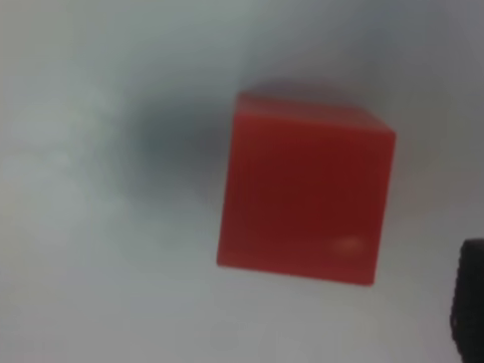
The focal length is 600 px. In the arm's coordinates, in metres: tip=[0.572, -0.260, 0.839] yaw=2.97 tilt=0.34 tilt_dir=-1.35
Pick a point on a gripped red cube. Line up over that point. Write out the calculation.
Gripped red cube: pixel (308, 176)
Going straight down, the gripper lands at: (217, 239)
Error right in the picture: about 0.021 m
Error up in the picture: about 0.016 m
Picture right, in the arm's axes = (cos(yaw), sin(yaw)) = (cos(2.97), sin(2.97)) = (-0.985, 0.171)
Picture up, in the arm's axes = (-sin(yaw), cos(yaw)) = (-0.171, -0.985)
Move = error right * picture right + error up * picture up = 0.021 * (-0.985, 0.171) + 0.016 * (-0.171, -0.985) = (-0.023, -0.012) m
Goal = tip + move = (0.572, -0.260) + (-0.023, -0.012) = (0.549, -0.272) m
Length of the move = sqrt((-0.023)^2 + (-0.012)^2) = 0.026 m
Lined up already (within 0.02 m)? 0.026 >= 0.02, so no
